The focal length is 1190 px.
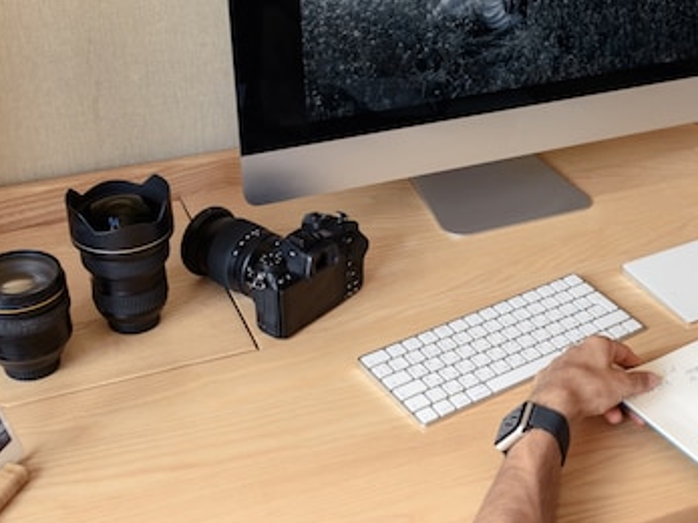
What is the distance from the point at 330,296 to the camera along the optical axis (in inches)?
47.4

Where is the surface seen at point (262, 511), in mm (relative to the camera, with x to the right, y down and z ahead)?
(-69, 201, 971)

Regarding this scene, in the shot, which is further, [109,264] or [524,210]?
[524,210]

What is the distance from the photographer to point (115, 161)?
1.41 meters

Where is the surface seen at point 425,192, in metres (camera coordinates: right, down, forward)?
(0.09, -0.08, 1.39)

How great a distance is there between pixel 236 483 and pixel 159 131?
545 millimetres

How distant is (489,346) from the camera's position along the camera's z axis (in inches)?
44.8

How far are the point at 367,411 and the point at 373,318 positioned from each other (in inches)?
5.7

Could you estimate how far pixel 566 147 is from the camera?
4.76 ft

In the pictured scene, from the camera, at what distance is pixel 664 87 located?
1.37 m

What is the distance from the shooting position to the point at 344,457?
1.02 metres

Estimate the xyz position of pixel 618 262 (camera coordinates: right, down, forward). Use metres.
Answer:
(0.29, 0.00, 1.28)

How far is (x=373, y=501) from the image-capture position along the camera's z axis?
3.20 feet

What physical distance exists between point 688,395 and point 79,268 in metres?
0.65

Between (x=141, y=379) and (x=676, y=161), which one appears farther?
(x=676, y=161)

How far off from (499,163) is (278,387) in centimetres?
48

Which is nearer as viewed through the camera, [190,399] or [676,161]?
[190,399]

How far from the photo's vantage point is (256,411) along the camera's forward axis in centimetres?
108

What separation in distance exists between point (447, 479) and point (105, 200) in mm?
444

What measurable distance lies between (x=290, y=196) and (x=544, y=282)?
0.92 feet

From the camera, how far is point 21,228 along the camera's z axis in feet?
4.50
